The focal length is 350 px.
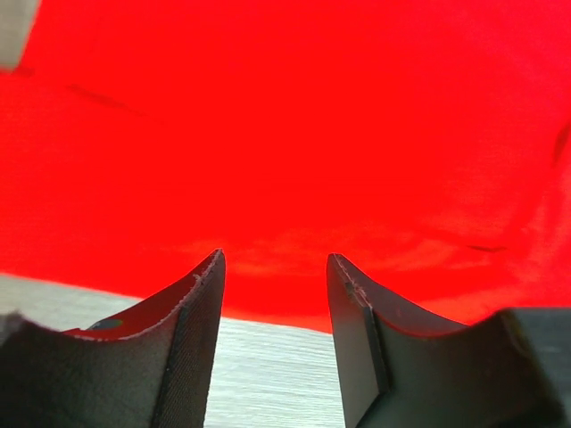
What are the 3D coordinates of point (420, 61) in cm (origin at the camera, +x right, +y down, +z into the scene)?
(8.9, -10.2, 22.9)

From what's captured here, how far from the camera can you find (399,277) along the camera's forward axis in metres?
0.27

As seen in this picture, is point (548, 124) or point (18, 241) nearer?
point (18, 241)

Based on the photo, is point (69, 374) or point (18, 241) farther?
point (18, 241)

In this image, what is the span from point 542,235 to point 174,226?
306mm

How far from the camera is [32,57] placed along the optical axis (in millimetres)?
174

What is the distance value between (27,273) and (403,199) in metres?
0.25

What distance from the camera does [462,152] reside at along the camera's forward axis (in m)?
0.26

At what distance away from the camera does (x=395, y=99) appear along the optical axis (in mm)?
233

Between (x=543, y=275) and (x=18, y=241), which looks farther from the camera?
(x=543, y=275)

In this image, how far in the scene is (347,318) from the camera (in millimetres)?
103

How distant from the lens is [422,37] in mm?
225

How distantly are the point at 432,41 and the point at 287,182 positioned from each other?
13.2 cm

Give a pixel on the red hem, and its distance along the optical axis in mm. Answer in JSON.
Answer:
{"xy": [285, 178], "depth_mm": 227}

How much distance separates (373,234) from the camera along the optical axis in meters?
0.26

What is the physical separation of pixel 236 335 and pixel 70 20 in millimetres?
214

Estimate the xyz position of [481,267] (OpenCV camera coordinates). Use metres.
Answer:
(0.165, 0.043, 0.295)

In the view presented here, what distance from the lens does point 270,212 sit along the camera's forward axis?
0.756 feet
